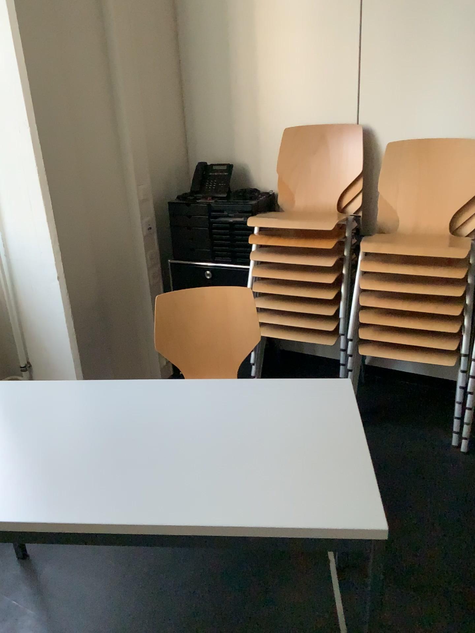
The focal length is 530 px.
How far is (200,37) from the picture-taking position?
282cm

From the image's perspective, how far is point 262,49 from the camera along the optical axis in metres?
2.68

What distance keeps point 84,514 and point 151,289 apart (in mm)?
1958

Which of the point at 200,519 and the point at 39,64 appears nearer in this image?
the point at 200,519

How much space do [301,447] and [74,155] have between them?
5.69ft

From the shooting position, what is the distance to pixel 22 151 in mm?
2238

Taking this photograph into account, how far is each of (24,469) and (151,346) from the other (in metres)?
1.91

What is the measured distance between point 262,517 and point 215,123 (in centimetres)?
238

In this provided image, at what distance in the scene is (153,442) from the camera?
1333 millimetres

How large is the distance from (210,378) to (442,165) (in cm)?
142

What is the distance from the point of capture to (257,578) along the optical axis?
1.78 metres

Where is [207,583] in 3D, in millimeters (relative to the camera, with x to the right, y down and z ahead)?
(-97, 925, 1775)

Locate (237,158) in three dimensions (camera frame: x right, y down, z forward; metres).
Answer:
(0.01, -0.85, 2.95)

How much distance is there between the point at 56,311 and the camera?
2457 mm

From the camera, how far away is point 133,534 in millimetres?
1088

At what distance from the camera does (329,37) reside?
99.1 inches

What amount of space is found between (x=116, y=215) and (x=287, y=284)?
0.95m

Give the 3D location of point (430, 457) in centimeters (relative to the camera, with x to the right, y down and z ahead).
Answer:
(86, 65, 232)

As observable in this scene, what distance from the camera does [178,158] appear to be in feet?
10.1

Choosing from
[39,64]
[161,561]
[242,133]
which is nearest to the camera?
[161,561]

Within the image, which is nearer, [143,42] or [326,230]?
[326,230]

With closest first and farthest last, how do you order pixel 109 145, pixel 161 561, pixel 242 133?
pixel 161 561, pixel 109 145, pixel 242 133

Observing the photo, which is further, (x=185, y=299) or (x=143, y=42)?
(x=143, y=42)
